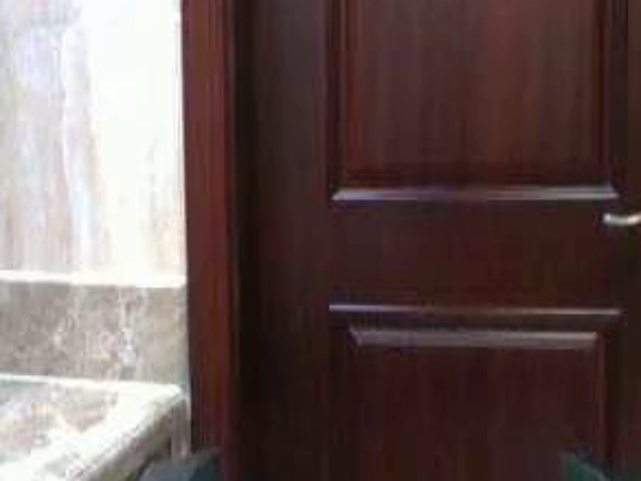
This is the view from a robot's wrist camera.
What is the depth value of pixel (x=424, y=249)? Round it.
1.09 m

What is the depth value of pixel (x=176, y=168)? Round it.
1.06 m

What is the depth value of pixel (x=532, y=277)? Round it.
1.06 m

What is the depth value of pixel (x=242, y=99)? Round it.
1.07 m

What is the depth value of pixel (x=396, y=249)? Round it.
1.10 m

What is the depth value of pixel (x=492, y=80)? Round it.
1.06 m

